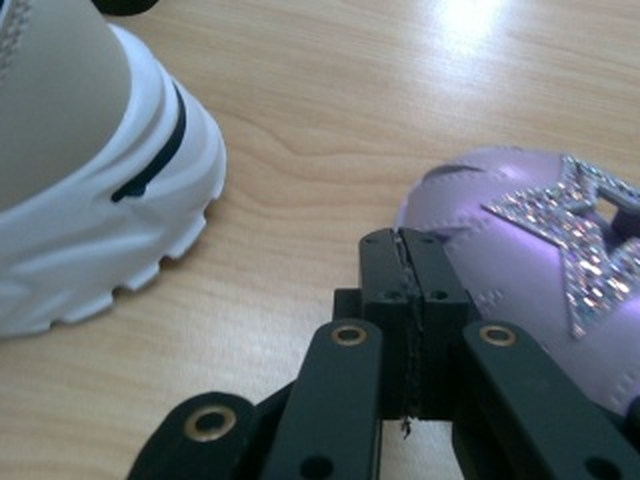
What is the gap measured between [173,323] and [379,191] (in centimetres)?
7.8

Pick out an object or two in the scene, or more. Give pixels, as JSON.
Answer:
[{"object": "glitter star", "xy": [625, 249]}]

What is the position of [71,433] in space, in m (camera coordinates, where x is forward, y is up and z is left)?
(0.110, -0.047, 0.060)

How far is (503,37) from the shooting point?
0.662 feet

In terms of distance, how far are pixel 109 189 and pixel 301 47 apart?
12.2 cm

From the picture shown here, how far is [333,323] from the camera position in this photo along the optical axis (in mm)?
75

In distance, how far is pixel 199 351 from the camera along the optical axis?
0.120 metres

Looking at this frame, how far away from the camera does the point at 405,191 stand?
0.151 m

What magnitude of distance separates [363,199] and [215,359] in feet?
0.227

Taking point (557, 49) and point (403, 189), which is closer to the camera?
point (403, 189)

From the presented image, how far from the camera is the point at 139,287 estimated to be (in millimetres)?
126

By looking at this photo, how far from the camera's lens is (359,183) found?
0.500 feet

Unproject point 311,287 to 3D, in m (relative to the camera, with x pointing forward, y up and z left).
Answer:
(0.130, -0.014, 0.002)

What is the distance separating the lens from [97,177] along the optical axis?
0.106 meters

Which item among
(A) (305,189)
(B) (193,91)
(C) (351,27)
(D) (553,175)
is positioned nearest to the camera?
(D) (553,175)

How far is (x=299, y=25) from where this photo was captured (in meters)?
0.205

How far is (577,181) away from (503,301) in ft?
0.107

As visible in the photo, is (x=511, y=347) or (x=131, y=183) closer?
(x=511, y=347)
